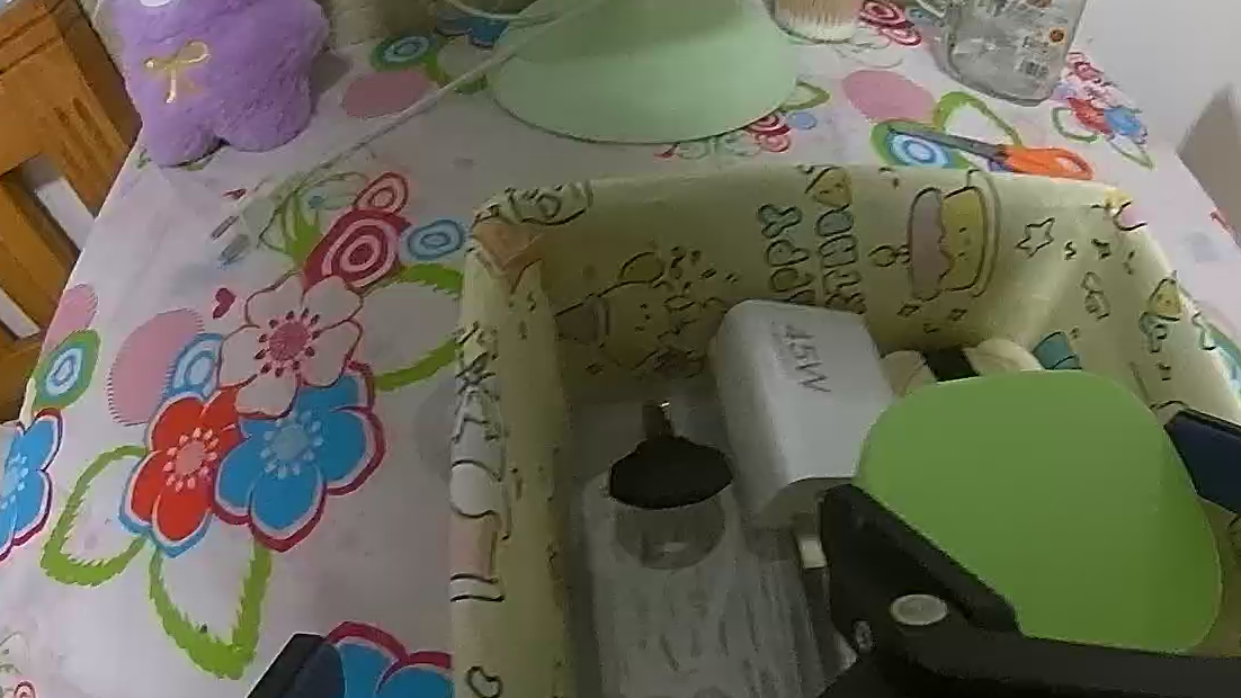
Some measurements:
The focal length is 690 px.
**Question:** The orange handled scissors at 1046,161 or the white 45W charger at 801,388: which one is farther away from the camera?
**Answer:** orange handled scissors

